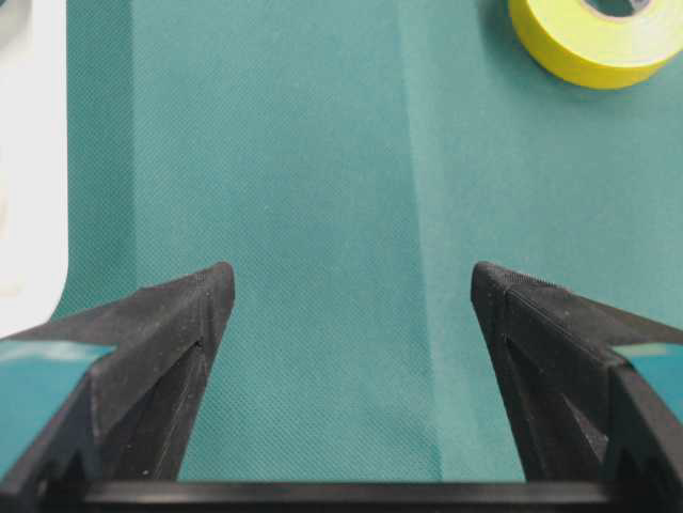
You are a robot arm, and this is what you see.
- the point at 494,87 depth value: 274 mm
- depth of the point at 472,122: 270 mm
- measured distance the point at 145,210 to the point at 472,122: 131 mm
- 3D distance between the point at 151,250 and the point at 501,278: 148 mm
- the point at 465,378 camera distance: 248 mm
